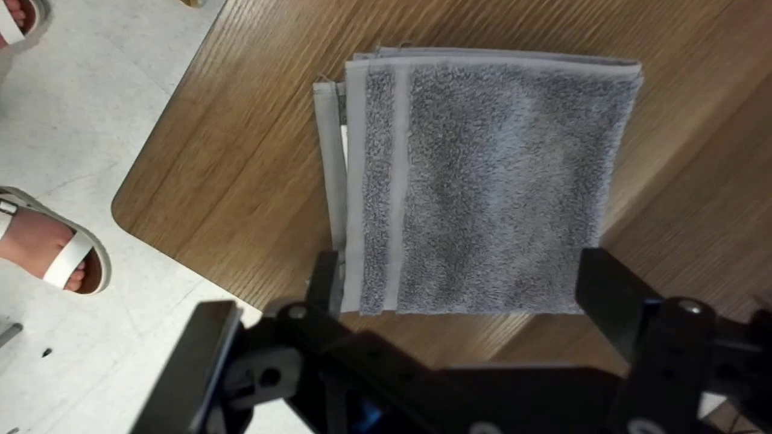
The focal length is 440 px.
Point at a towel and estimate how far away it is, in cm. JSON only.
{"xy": [486, 127], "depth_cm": 26.4}
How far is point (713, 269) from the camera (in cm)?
33.0
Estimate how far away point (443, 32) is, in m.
0.272
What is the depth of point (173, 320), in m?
1.188
